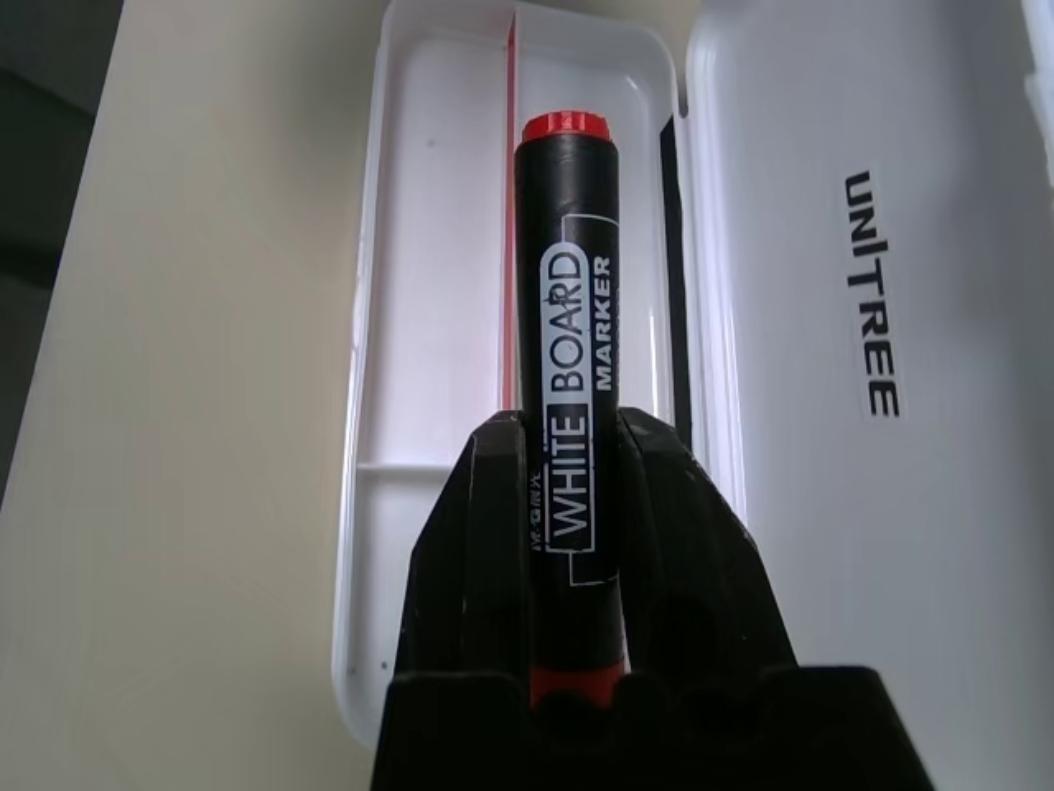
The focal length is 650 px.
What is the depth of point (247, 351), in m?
0.160
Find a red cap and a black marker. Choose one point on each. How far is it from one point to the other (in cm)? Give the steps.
Red cap: at (565, 122), depth: about 10.5 cm
Black marker: at (565, 155), depth: about 10.5 cm
Offset across the image: about 0.5 cm
Depth offset = 10.5 - 10.5 = 0.0 cm
Total distance = sqrt(offset across the image^2 + depth offset^2) = sqrt(0.5^2 + 0.0^2) = 0.5 cm
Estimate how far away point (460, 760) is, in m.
0.057
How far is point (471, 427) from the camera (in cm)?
16.3
